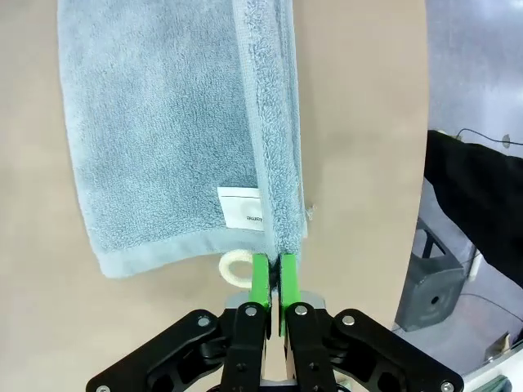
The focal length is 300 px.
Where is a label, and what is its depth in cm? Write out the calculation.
Position in the image: (239, 207)
Edge pixels: (240, 187), (240, 229)
Size in the image = 229 - 187 = 42 px
True size ≈ 2.9 cm
Distance = focal length · true size / size in the image = 300 · 2.9 / 42 = 20.7 cm
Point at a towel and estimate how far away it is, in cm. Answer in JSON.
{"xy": [163, 123], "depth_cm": 17.5}
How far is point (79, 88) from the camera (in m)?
0.160
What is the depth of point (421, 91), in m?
0.188
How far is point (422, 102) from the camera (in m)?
0.192
